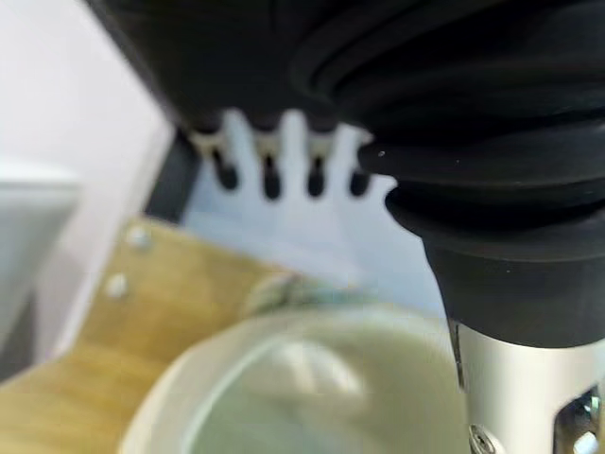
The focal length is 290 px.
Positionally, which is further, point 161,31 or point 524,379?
point 524,379

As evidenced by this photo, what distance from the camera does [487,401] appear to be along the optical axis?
0.136m

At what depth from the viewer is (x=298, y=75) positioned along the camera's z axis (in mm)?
73

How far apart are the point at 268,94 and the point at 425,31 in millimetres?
47

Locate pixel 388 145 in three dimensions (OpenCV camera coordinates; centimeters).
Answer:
(2.0, -2.5, 7.5)

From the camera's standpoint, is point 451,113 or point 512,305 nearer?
point 451,113

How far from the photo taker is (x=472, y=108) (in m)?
0.061

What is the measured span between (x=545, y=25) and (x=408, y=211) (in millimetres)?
47

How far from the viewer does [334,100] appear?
0.251 feet

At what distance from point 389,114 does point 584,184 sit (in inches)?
2.20

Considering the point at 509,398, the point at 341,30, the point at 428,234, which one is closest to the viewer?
the point at 341,30

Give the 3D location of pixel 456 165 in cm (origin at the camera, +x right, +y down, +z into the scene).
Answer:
(3.2, -1.7, 6.4)

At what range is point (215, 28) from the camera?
0.218 feet

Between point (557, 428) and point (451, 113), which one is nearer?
point (451, 113)

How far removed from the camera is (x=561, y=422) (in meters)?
0.130

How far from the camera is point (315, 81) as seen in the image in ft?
0.241

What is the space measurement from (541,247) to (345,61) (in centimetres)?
6.1

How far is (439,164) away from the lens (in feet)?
0.217

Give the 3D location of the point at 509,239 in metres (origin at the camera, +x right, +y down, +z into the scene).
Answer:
(0.047, -0.001, 0.069)

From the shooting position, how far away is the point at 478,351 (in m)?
0.108

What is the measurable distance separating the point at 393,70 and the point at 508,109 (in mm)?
24

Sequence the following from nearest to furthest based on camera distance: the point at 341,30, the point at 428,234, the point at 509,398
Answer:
the point at 341,30
the point at 428,234
the point at 509,398

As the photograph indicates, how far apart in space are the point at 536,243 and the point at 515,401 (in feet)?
0.294
